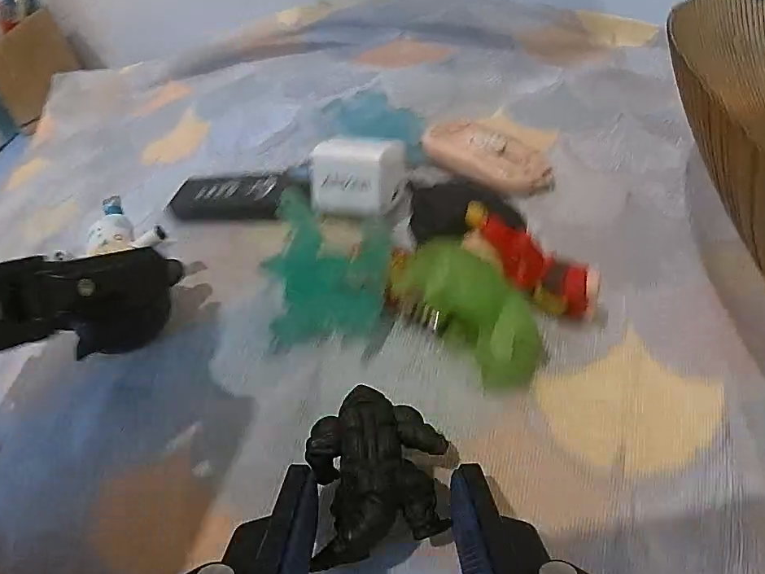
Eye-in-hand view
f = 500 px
> Which is the closer of the two, the white charger cube or the green toy?
the green toy
> Estimate how far from the lens the black remote is. In centimeters, please.
about 20.9 centimeters
> Set the gripper width for the white charger cube: how wide is it (centimeters)?
about 3.8 centimeters
